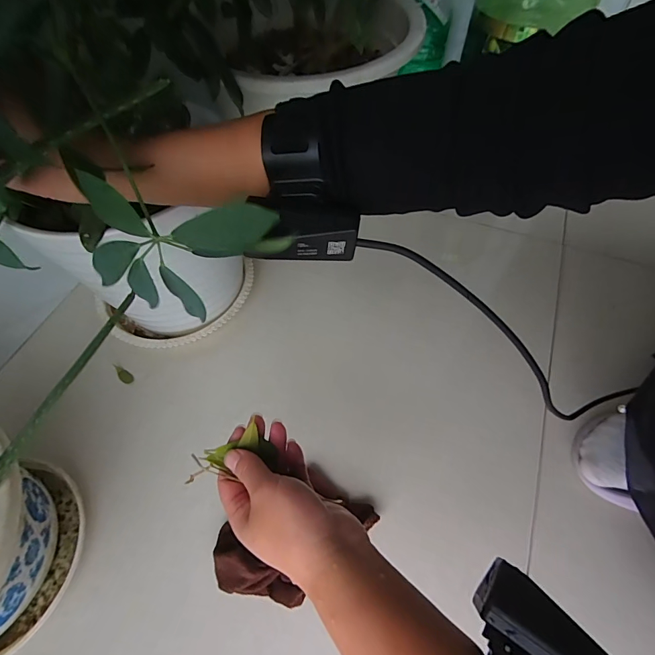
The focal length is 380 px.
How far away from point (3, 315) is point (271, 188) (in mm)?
463

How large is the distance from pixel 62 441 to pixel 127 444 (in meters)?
0.068

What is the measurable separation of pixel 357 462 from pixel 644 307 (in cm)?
39.7

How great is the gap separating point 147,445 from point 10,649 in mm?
193

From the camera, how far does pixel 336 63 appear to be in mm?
508

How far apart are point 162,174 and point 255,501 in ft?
0.690

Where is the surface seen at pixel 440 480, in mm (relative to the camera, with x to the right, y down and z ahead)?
(123, 167, 412)

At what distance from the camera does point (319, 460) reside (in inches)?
16.61

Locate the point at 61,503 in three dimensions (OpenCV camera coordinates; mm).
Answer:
(-280, 186, 398)

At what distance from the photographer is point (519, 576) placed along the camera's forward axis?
0.192 metres

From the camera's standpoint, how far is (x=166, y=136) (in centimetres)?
23.4

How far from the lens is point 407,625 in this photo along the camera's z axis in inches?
7.13

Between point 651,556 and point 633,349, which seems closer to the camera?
point 651,556

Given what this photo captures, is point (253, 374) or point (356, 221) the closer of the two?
point (356, 221)

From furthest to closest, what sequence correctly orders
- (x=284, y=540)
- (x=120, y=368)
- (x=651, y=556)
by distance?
(x=120, y=368) → (x=651, y=556) → (x=284, y=540)

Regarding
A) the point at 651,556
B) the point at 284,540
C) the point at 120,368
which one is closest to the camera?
the point at 284,540

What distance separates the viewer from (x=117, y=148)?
8.80 inches

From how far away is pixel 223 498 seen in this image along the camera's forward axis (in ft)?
0.858

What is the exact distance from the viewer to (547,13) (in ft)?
1.523

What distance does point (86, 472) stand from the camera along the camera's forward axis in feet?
1.341

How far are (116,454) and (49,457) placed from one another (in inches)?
2.56

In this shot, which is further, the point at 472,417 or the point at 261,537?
the point at 472,417

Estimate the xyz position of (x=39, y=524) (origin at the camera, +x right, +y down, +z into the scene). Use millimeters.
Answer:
(-250, 171, 328)
